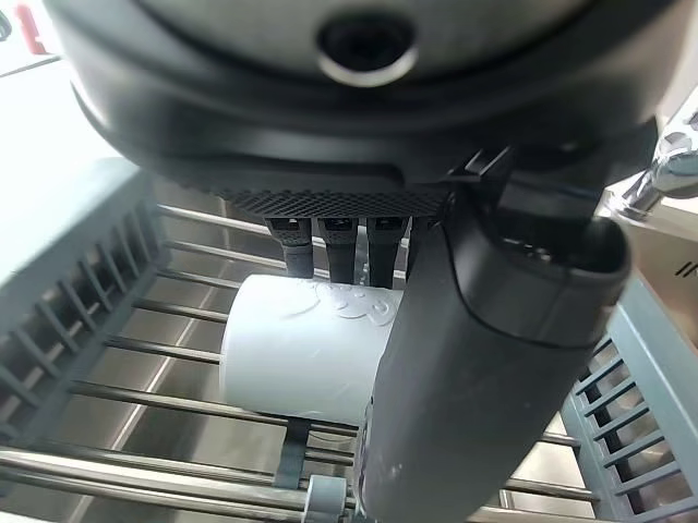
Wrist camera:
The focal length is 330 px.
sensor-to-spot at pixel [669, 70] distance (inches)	2
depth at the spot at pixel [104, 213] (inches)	7
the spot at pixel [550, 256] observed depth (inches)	2
